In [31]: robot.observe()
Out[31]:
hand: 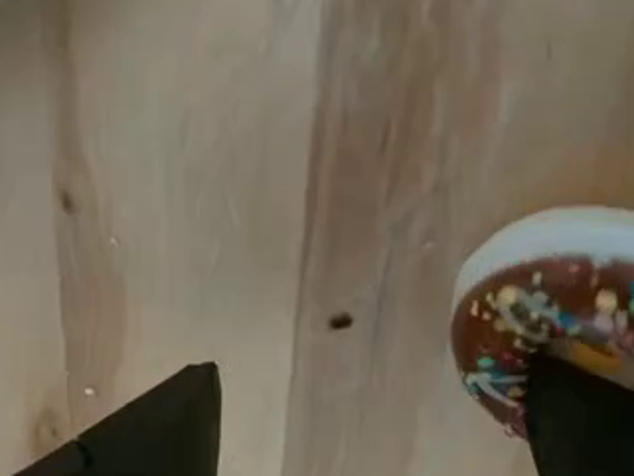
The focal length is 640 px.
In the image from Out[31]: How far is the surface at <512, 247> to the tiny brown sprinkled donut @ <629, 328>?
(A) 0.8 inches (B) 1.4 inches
A
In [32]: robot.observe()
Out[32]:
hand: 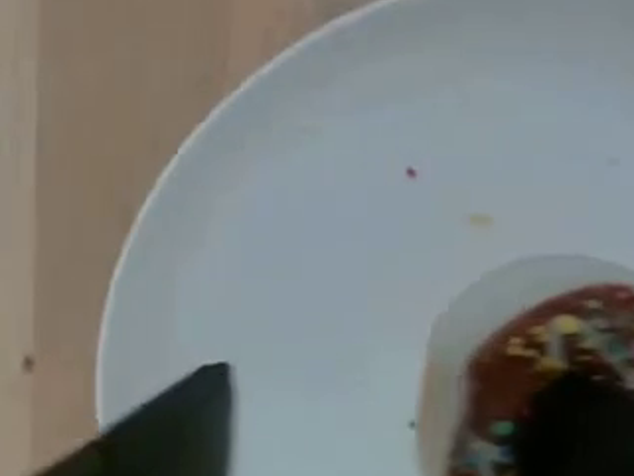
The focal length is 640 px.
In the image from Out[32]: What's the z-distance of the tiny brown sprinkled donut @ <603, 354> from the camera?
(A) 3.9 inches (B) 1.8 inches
A
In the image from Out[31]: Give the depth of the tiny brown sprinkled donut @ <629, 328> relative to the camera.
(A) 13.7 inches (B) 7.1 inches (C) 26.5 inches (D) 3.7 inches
D
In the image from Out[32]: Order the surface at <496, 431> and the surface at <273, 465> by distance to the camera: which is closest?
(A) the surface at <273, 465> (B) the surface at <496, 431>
B
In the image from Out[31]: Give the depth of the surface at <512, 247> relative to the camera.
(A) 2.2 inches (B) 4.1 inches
B
